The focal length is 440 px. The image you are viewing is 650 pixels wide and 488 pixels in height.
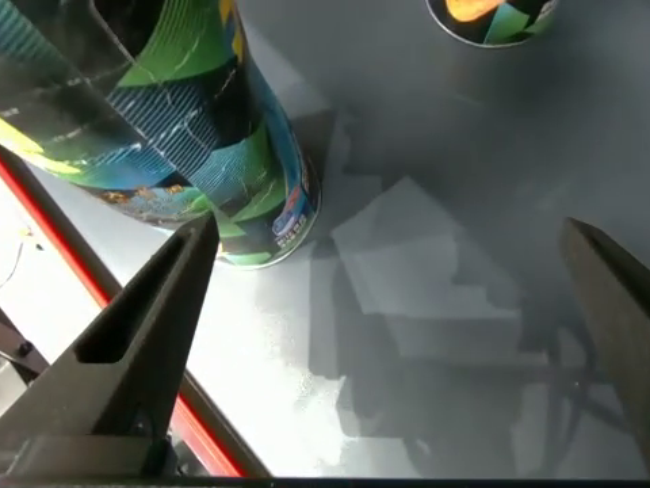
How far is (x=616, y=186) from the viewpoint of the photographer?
0.210 meters

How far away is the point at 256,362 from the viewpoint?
221 mm

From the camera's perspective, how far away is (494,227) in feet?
0.705

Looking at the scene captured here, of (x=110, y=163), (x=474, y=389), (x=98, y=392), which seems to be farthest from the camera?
(x=474, y=389)

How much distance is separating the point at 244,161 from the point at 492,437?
168 mm

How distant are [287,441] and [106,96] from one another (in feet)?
0.590

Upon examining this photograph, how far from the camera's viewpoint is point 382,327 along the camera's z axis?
215mm

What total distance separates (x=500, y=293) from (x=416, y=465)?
9.0 cm

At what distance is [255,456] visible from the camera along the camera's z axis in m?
0.213

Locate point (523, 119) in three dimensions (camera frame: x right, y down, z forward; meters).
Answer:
(0.103, -0.064, 0.220)

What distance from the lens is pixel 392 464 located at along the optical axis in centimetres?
20.2

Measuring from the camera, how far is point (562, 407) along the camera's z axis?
0.646 feet

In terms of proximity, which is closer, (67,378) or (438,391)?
(67,378)

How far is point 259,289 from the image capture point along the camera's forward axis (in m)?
0.227

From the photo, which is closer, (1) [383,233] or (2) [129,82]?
(2) [129,82]

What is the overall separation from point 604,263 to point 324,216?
0.152 m

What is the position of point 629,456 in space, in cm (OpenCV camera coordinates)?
(13.8, 9.6, 18.8)

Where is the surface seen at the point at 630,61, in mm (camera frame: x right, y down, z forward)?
(160, -96, 218)

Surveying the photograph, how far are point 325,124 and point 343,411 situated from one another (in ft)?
0.477

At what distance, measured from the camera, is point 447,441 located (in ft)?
0.660

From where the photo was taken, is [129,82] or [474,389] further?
[474,389]

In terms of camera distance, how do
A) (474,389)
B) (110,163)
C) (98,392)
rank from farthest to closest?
(474,389)
(110,163)
(98,392)

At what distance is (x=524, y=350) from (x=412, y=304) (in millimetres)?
57
